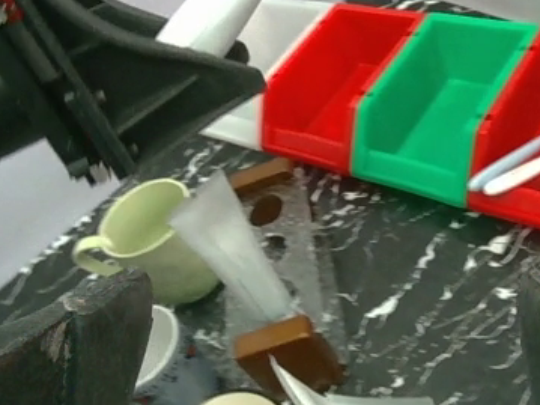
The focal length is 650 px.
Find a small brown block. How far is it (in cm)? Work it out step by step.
Pixel: (286, 342)
Edges: (248, 374), (330, 345)
Size in the image = √((330 - 248)² + (374 - 345)²) = 87 px
Real size ≈ 6.4 cm
Distance from the camera = focal length · real size / size in the image = 650 · 6.4 / 87 = 47.8 cm
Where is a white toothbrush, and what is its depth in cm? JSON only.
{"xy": [507, 181], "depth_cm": 52.1}
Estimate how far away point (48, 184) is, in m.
0.716
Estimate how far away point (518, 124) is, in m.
0.574
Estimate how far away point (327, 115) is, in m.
0.723
